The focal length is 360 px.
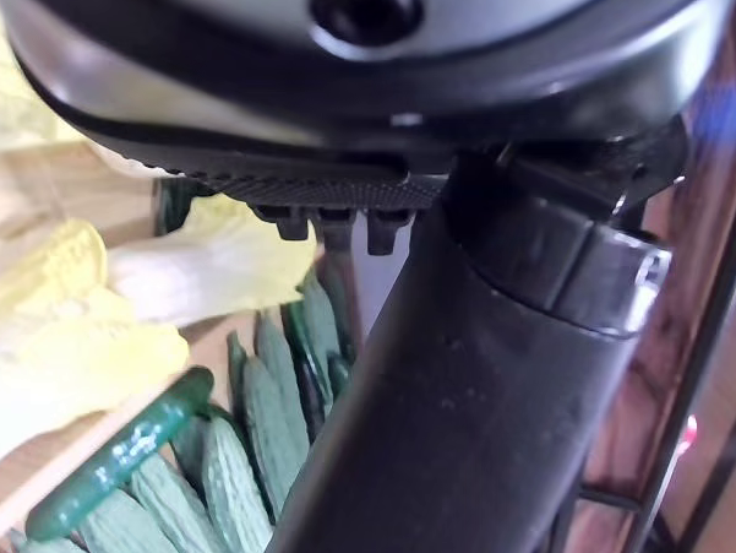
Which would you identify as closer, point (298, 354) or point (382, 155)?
point (382, 155)

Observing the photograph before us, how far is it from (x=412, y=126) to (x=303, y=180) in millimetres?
29

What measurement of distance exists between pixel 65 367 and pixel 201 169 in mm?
230

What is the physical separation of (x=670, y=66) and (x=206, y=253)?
33.4cm

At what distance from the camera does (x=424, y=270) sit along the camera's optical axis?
0.049m

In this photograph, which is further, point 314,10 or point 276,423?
point 276,423

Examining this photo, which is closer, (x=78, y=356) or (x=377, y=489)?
(x=377, y=489)

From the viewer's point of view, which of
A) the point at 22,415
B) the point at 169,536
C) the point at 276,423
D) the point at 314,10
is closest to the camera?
the point at 314,10

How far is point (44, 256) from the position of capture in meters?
0.235

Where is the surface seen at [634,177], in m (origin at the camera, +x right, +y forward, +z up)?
(0.038, 0.053, 0.014)

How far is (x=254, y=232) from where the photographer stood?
1.161 ft

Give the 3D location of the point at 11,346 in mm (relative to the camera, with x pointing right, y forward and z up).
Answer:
(-196, 207, -39)

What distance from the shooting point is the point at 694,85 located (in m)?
0.046

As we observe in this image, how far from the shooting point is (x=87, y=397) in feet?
0.801

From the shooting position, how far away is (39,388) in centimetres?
21.5

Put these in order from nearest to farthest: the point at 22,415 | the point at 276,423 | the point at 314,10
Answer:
the point at 314,10, the point at 22,415, the point at 276,423

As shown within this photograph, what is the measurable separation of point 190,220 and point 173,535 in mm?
294

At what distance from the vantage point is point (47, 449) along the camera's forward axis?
0.244 m

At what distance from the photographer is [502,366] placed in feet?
0.145

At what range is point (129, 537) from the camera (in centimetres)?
30.6

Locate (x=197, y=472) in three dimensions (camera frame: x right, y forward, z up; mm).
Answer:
(-169, 365, -196)

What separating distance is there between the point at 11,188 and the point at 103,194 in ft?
0.207

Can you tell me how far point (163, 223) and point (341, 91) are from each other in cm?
34.7
